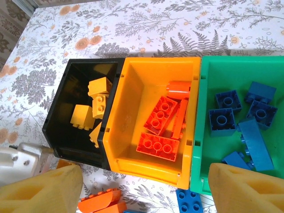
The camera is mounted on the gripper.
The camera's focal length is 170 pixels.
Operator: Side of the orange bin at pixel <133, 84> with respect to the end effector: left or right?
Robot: Left
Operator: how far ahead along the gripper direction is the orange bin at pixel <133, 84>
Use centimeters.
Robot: 21.7cm
